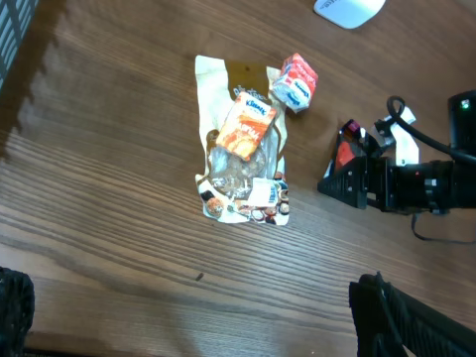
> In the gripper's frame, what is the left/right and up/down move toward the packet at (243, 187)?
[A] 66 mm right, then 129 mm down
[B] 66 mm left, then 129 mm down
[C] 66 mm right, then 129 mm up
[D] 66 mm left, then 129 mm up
[A] 66 mm right, then 129 mm down
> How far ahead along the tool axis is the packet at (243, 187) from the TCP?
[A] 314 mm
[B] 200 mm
[A] 314 mm
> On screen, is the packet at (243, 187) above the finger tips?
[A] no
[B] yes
[B] yes
